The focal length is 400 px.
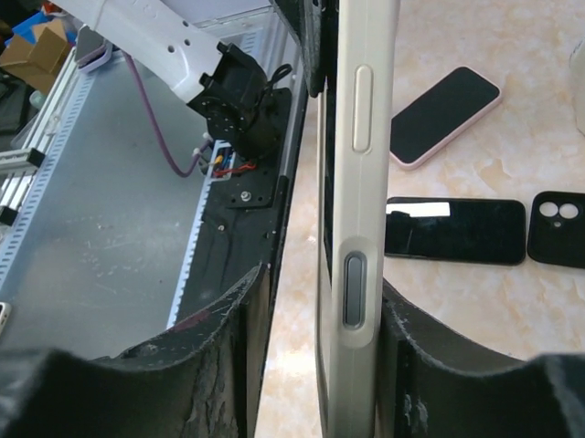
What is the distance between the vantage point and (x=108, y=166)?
2.262 feet

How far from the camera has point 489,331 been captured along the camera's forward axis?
358 mm

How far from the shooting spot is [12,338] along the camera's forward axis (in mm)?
598

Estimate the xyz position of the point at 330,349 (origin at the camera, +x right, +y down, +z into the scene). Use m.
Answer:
(0.009, 0.031, 0.093)

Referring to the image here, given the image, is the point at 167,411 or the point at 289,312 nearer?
the point at 167,411

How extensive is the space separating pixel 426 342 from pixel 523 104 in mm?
467

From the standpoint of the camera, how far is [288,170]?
0.540 meters

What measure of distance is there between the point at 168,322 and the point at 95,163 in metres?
0.355

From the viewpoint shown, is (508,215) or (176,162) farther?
(176,162)

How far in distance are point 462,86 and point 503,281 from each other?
0.817ft

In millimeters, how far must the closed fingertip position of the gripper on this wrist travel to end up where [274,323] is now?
320

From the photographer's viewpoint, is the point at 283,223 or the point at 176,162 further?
the point at 176,162

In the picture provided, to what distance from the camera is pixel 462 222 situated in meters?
0.407

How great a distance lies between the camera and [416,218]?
1.408 feet

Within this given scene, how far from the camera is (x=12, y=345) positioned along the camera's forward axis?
0.592 metres

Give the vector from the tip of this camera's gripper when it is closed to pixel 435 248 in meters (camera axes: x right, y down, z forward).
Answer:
(0.143, 0.010, 0.258)

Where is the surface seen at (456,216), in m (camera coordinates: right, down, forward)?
(0.177, -0.003, 0.412)

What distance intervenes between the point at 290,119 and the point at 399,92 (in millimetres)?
156

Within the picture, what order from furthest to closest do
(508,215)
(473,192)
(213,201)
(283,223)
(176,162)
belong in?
(176,162) > (213,201) > (283,223) > (473,192) > (508,215)

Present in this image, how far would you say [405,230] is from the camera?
1.403ft

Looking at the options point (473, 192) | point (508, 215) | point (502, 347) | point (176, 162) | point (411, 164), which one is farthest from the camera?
point (176, 162)

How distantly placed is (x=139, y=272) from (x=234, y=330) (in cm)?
50.9

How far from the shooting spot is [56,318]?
58.2cm

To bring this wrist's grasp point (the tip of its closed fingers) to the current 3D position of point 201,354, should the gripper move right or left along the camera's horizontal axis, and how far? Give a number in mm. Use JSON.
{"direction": "left", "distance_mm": 25}

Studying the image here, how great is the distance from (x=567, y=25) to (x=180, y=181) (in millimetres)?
561

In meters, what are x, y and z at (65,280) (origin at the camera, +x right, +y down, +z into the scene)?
(-0.334, 0.091, 0.609)

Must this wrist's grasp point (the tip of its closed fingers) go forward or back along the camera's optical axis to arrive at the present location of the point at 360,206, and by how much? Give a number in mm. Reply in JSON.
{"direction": "back", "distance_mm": 61}
